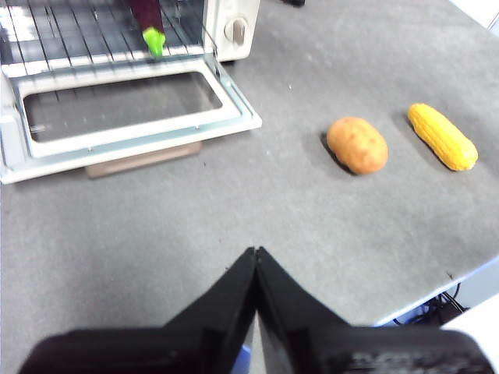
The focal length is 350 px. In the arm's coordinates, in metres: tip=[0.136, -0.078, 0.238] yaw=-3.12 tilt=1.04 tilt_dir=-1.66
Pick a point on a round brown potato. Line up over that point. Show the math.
Round brown potato: pixel (359, 147)
Where the gripper would land: below the image
Offset right in the image ≈ 0.170 m
Offset up in the image ≈ 0.272 m
Image right, in the arm's axes = (cos(yaw), sin(yaw)) = (cos(-3.12), sin(-3.12)) = (-1.000, -0.022)
Image up, in the arm's axes = (-sin(yaw), cos(yaw)) = (0.022, -1.000)
Move = offset right * image right + offset up * image up = 0.170 * (-1.000, -0.022) + 0.272 * (0.022, -1.000) = (-0.164, -0.276) m
Goal = tip + move = (0.136, -0.078) + (-0.164, -0.276) = (-0.028, -0.354) m
Length of the move = sqrt((-0.164)^2 + (-0.276)^2) = 0.321 m
Lined up before the move (within 0.02 m)? 0.321 >= 0.02, so no
